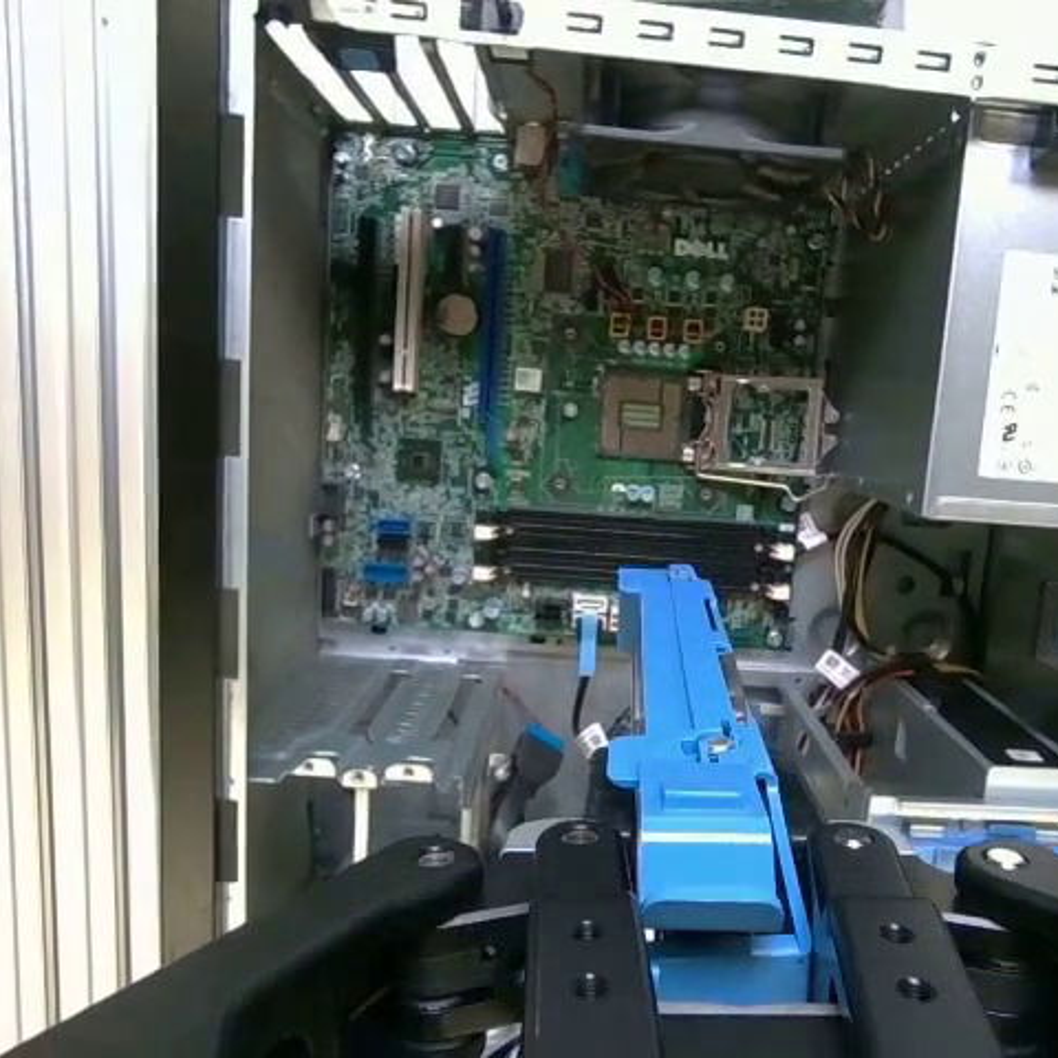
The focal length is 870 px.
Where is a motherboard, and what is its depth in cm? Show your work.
Pixel: (538, 342)
Opposite edges: (325, 380), (814, 401)
Size in pixels = sqrt((814 - 325)^2 + (401 - 380)^2) = 489 px
Real size: about 24.3 cm
Depth = focal length * real size / size in pixels = 870 * 24.3 / 489 = 43.2 cm
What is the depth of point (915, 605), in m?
0.474
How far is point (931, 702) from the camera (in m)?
0.396
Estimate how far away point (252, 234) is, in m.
0.278
